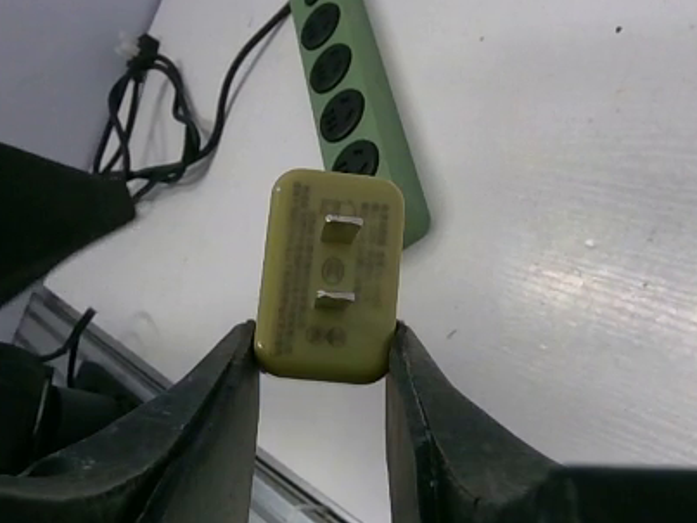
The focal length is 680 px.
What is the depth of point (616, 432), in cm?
28.0
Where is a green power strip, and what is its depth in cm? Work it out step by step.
Position in the image: (362, 141)
Opposite edges: (315, 118), (391, 94)
Apparent size = √((391 − 315)² + (118 − 94)²) = 80 px
Real size ≈ 5.1 cm
Depth = focal length × real size ÷ apparent size = 680 × 5.1 ÷ 80 = 43.3 cm
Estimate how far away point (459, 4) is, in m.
0.429
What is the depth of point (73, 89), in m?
0.748
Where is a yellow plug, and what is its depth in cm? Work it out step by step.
Position in the image: (336, 224)
Opposite edges: (264, 269), (396, 284)
Apparent size = √((396 − 264)² + (284 − 269)²) = 133 px
Real size ≈ 2.5 cm
Depth = focal length × real size ÷ apparent size = 680 × 2.5 ÷ 133 = 12.8 cm
